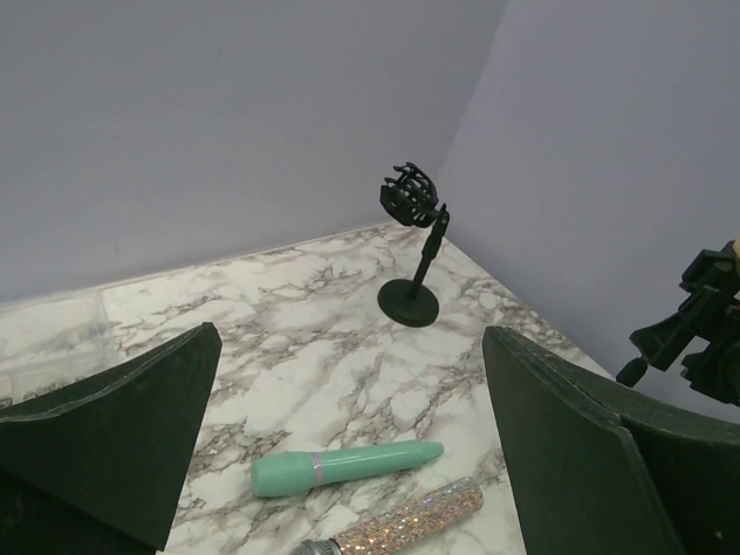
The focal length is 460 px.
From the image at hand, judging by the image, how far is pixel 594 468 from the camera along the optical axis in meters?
0.078

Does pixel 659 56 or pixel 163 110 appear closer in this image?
pixel 163 110

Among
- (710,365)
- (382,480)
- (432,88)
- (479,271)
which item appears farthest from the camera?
(479,271)

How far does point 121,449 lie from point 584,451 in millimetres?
89

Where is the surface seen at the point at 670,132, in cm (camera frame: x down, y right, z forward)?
(-22.0, 45.7, 69.0)

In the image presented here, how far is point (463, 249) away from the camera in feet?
3.429

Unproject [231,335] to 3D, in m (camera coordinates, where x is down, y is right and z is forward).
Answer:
(0.082, -0.197, 0.649)

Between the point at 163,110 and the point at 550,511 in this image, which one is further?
the point at 163,110

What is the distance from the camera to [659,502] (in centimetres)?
6.1

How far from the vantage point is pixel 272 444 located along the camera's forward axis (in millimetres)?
539

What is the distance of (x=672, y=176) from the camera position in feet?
2.298

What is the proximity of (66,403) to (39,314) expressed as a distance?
62.9cm

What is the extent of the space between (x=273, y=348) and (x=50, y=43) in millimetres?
427

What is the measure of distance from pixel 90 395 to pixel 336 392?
548 millimetres

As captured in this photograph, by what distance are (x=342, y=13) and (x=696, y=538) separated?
2.325ft

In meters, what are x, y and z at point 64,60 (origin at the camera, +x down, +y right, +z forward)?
(-0.225, -0.316, 0.473)

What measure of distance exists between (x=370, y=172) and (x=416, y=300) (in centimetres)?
26.8

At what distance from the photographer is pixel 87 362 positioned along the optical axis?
1.815 feet

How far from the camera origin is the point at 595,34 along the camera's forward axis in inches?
28.97

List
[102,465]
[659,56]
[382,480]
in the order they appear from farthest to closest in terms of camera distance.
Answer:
1. [659,56]
2. [382,480]
3. [102,465]

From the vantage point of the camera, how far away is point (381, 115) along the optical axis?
2.642 ft

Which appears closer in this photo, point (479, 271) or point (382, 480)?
point (382, 480)

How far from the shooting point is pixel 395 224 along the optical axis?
101.6 centimetres
